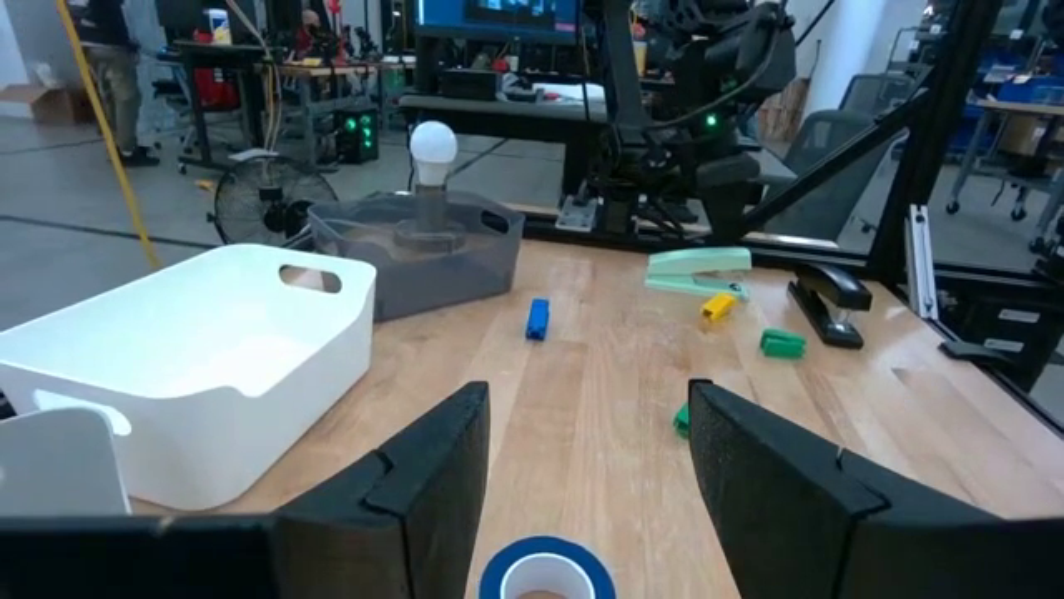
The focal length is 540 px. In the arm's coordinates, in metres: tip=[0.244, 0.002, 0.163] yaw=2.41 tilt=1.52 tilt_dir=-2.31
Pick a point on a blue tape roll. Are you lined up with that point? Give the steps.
Blue tape roll: at (549, 559)
Where the gripper would land if lowered vertically: below the image
Gap right in the image ~ 0.008 m
Gap up in the image ~ 0.092 m
Image right, in the arm's axes = (cos(yaw), sin(yaw)) = (cos(2.41), sin(2.41)) = (-0.744, 0.668)
Image up, in the arm's axes = (-sin(yaw), cos(yaw)) = (-0.668, -0.744)
Move = gap right * image right + gap up * image up = 0.008 * (-0.744, 0.668) + 0.092 * (-0.668, -0.744) = (-0.067, -0.063) m
New position = tip + move = (0.244, 0.002) + (-0.067, -0.063) = (0.177, -0.061) m
Distance to move = sqrt((-0.067)**2 + (-0.063)**2) = 0.092 m
Lined up (within 0.02 m)? 0.092 >= 0.02, so no
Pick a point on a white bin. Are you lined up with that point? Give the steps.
White bin: at (211, 355)
Where the gripper would land if lowered vertically: below the image
Gap right in the image ~ -0.251 m
Gap up in the image ~ 0.276 m
Image right, in the arm's axes = (cos(yaw), sin(yaw)) = (cos(2.41), sin(2.41)) = (-0.744, 0.668)
Image up, in the arm's axes = (-sin(yaw), cos(yaw)) = (-0.668, -0.744)
Move = gap right * image right + gap up * image up = -0.251 * (-0.744, 0.668) + 0.276 * (-0.668, -0.744) = (0.002, -0.373) m
New position = tip + move = (0.244, 0.002) + (0.002, -0.373) = (0.246, -0.371) m
Distance to move = sqrt(0.002**2 + (-0.373)**2) = 0.373 m
Lined up (within 0.02 m)? 0.373 >= 0.02, so no
